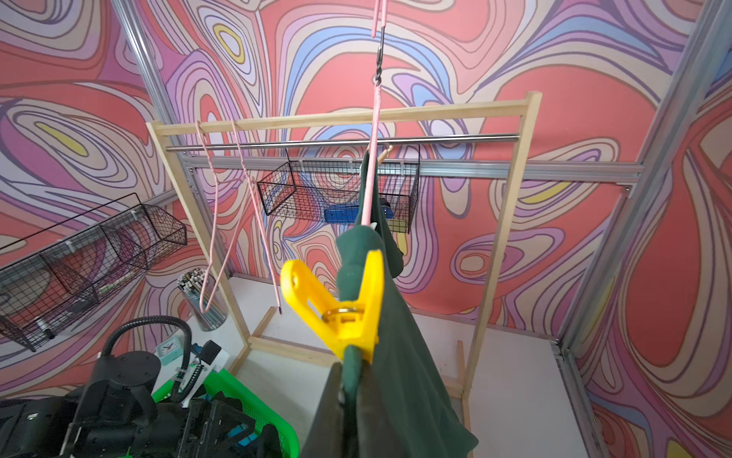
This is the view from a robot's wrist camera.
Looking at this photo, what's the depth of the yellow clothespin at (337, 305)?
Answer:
around 8.9 centimeters
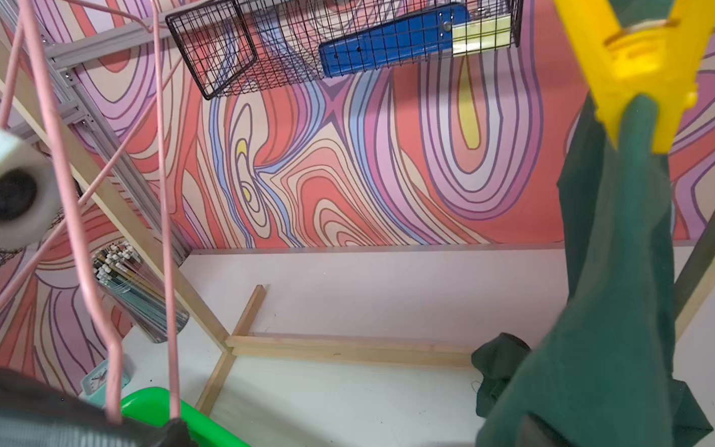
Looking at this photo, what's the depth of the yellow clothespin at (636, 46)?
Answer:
around 7.1 centimeters
